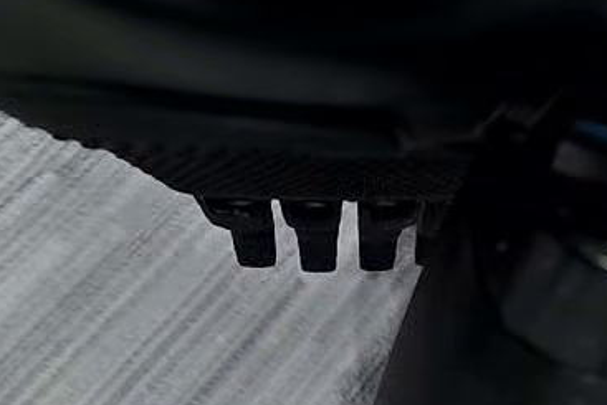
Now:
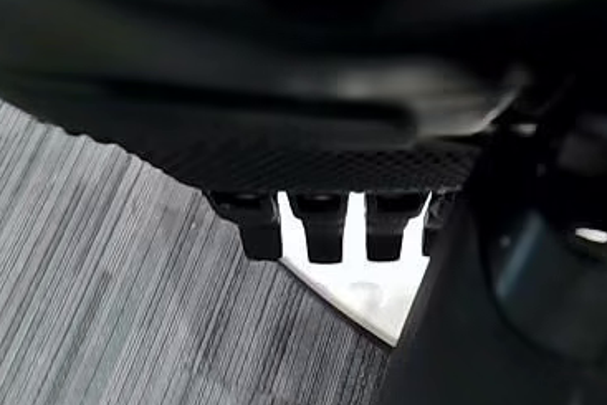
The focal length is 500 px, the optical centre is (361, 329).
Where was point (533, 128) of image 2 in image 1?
on the gripper
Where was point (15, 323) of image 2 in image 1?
[201, 296]
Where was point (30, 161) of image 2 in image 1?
hidden
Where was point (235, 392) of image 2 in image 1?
out of view
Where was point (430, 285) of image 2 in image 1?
on the gripper
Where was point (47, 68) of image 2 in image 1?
on the gripper
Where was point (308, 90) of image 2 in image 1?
on the gripper
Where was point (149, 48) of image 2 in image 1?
on the gripper
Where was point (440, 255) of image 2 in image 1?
on the gripper
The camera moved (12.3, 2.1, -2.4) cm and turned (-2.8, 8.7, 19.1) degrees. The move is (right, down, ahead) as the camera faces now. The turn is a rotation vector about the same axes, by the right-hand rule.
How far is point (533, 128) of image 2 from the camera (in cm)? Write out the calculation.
Match in image 1: it moves with the camera, so can't triangulate
Depth: about 5.9 cm
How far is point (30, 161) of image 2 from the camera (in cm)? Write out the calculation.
Match in image 1: hidden, so can't triangulate
Depth: about 66.2 cm
